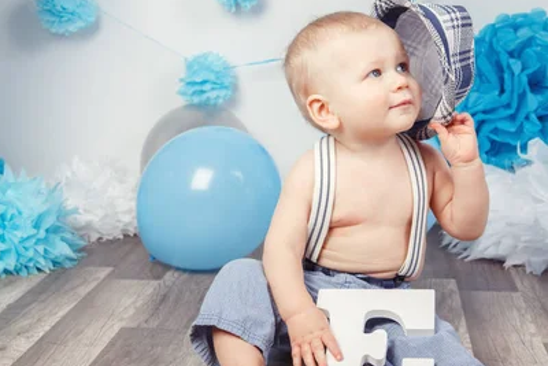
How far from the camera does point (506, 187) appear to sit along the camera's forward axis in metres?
2.17

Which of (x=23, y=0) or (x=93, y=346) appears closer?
(x=93, y=346)

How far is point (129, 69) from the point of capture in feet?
8.67

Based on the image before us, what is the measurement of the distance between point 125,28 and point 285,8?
46 cm

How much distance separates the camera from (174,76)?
8.62ft

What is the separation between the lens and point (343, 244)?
1.56 meters

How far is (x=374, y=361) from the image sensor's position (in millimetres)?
1371

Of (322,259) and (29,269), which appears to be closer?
(322,259)

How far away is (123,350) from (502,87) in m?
1.16

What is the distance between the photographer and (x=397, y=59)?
57.7 inches

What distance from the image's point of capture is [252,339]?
4.71 ft

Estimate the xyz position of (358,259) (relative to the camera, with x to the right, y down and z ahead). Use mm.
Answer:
(143, 130, 1563)

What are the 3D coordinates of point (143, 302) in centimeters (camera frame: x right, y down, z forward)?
(-27, 25, 190)

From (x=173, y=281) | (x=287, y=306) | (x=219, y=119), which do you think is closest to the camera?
(x=287, y=306)

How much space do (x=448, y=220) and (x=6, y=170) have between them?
46.9 inches

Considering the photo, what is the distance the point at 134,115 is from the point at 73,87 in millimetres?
194

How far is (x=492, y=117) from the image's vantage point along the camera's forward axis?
7.25ft

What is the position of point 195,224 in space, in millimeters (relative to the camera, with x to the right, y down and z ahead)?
(-169, 88, 1985)

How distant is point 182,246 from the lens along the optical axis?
2020mm

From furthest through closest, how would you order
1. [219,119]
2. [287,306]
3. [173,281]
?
[219,119] > [173,281] > [287,306]

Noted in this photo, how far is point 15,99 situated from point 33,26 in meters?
0.22

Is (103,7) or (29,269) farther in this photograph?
(103,7)

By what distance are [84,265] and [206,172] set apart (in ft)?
1.41
